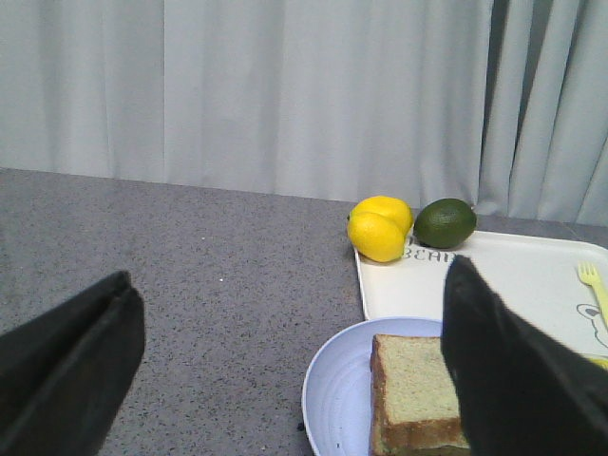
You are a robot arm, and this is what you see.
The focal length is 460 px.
[request] Estimate, in the real 3D scene, the distance from the bread at pixel (413, 389) to the plate at pixel (337, 400). Report lengths in centimeters. Round it.
[reply] about 7 cm
[request] distance from the surface at (87, 182) to the surface at (561, 127)? Report lengths in centimeters. Round it.
[reply] about 76 cm
[request] Quick check: how far is the surface at (357, 310) from the surface at (536, 21)? Report lengths in centimeters. Round it.
[reply] about 49 cm
